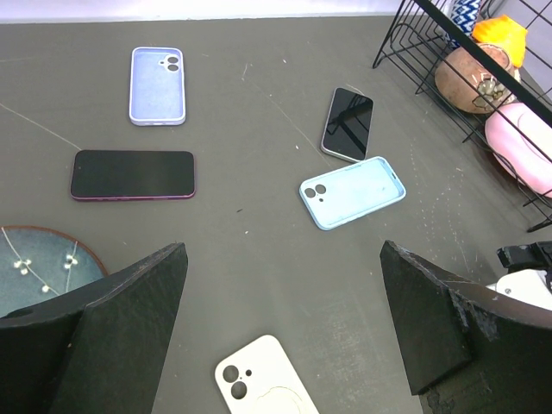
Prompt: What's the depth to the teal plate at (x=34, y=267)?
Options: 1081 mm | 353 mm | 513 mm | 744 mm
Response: 353 mm

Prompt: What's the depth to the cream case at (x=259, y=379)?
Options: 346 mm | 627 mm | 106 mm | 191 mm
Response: 346 mm

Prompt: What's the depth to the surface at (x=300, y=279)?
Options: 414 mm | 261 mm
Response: 414 mm

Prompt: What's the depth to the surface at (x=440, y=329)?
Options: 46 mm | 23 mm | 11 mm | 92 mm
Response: 92 mm

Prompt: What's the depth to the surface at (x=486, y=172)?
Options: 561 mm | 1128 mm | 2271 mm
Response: 561 mm

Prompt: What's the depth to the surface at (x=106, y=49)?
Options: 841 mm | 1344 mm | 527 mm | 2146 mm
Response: 527 mm

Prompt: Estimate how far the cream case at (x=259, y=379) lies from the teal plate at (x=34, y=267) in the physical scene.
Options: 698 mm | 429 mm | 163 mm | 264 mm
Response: 264 mm

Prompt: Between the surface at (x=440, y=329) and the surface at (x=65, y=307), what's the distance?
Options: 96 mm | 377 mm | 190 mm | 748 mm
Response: 96 mm

